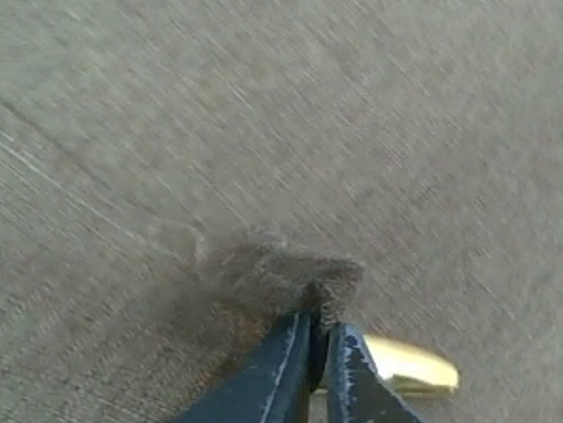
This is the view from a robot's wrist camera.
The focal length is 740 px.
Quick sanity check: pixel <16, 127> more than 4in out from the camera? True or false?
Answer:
true
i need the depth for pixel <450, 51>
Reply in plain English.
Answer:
Measured from the camera, pixel <450, 51> is 9.1in away.
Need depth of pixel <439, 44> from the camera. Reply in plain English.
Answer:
Pixel <439, 44> is at a depth of 9.1in.
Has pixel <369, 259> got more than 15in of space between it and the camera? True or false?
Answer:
false
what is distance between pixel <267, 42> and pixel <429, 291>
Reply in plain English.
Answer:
The distance separating pixel <267, 42> and pixel <429, 291> is roughly 3.4in.
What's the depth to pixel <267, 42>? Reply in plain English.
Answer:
Pixel <267, 42> has a depth from the camera of 8.3in.
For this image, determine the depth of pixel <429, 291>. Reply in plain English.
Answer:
Pixel <429, 291> is at a depth of 8.4in.
